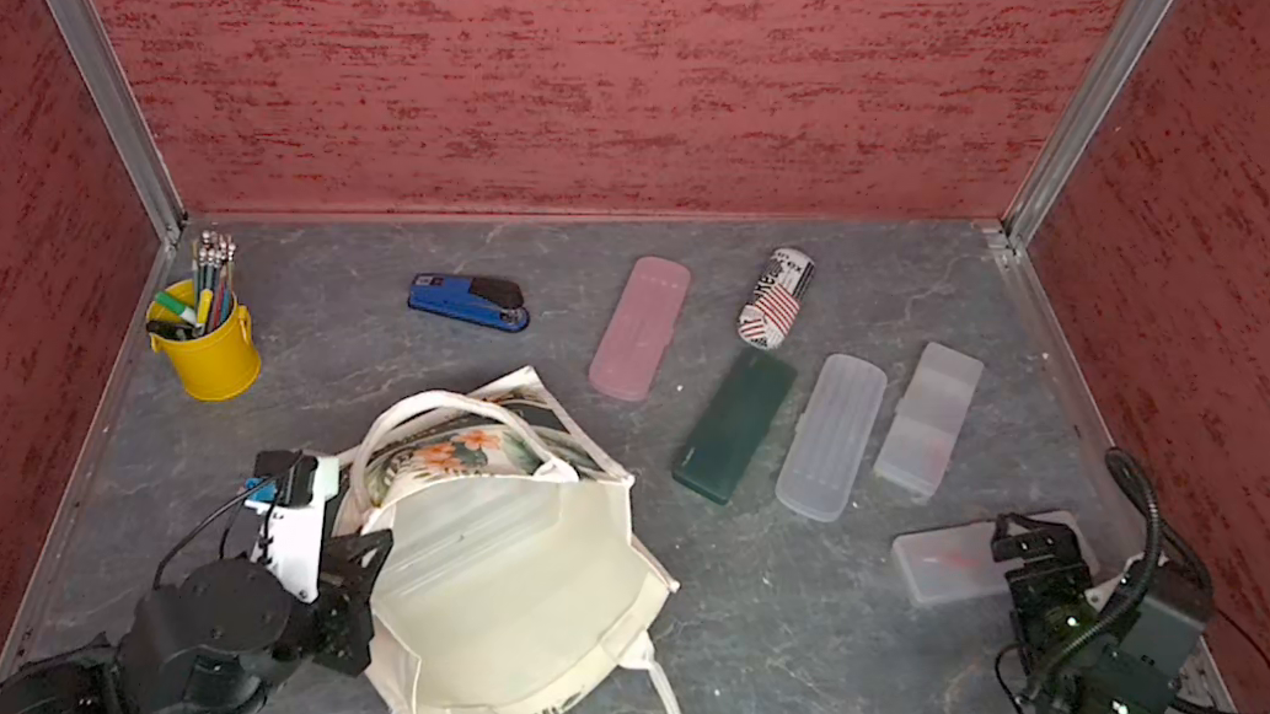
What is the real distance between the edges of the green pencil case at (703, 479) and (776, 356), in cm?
18.4
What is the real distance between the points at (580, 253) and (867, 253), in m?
0.387
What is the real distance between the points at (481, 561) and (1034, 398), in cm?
68.5
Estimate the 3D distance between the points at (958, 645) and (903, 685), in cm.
7.2
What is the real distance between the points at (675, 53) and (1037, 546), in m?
0.642
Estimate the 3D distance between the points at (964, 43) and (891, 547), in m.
0.588
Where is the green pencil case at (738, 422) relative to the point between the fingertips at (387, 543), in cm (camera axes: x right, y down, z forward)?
33.7, -4.3, 36.6
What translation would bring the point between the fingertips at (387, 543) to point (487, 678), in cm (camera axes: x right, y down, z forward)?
6.6, 14.6, 10.6
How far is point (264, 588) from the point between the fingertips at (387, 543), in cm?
19.3
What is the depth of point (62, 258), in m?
1.010
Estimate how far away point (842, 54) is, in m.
1.053
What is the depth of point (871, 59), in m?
1.058
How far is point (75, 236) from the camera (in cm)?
104.2
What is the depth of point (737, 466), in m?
0.994
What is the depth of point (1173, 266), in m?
0.974
